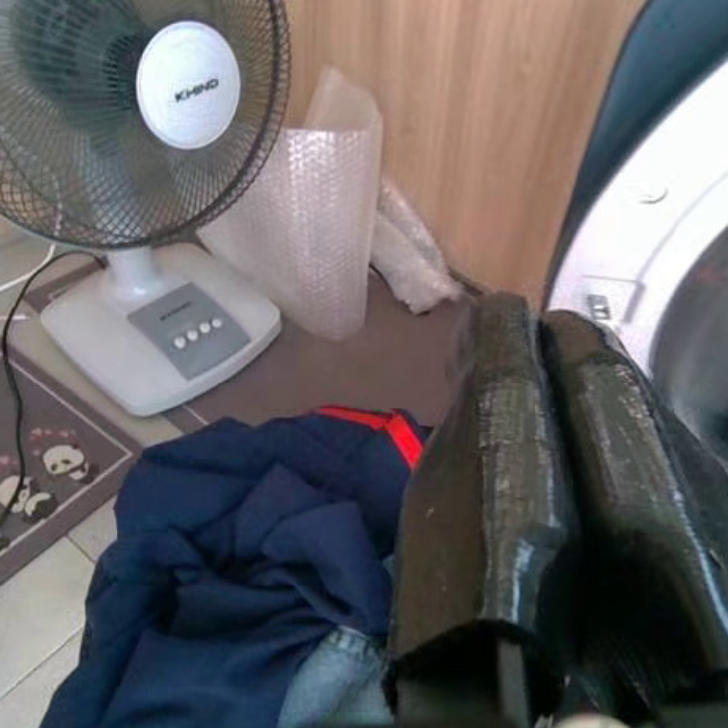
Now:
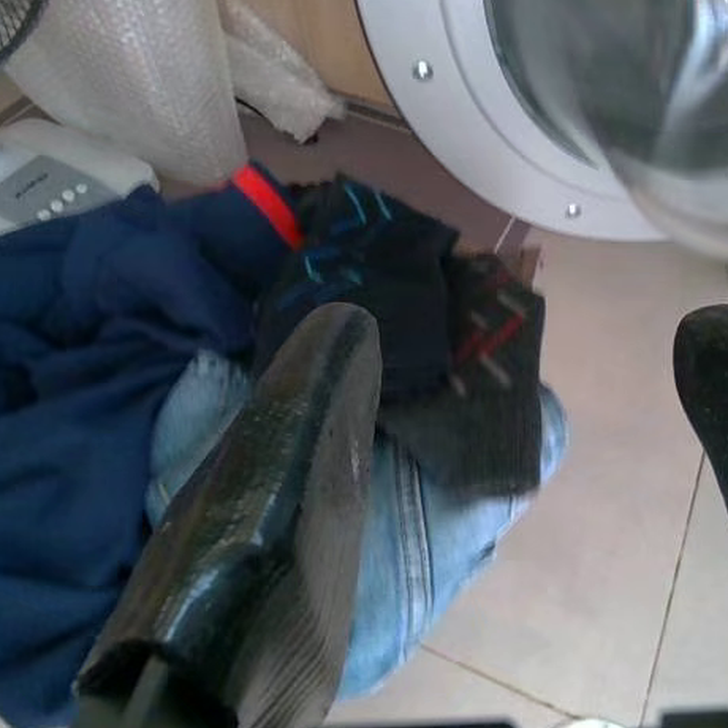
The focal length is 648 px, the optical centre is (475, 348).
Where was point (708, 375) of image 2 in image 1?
on the gripper
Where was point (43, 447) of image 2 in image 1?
[188, 686]
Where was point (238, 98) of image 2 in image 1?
[369, 265]
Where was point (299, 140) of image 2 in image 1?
[414, 311]
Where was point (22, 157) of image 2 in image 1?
[175, 282]
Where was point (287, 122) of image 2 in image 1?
[407, 294]
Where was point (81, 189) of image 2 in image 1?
[216, 323]
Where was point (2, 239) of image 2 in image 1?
[187, 450]
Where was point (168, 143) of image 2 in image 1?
[301, 295]
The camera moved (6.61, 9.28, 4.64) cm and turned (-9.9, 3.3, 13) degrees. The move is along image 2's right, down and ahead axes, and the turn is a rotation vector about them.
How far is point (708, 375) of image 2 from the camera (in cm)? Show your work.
Same point in image 1: it moves with the camera, so can't triangulate
Depth by eye ≈ 9.3 cm
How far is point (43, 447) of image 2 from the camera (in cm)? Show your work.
Same point in image 1: (188, 686)
Lens distortion: small
Corrected for the turn = (188, 686) rotated by (9.9, -3.3, -13) degrees = (235, 616)
Shift in x = 235 − 43 = 192 px
Pixels from centre = 235 − 475 = -240 px
Depth = (focal length × move right − pixels from centre × move ahead) ÷ shift = (648 × 6.61 − (-240) × 4.64) ÷ 192 = (4283.28 − (-1113.6)) ÷ 192 = 5396.88 ÷ 192 = 28.1 cm
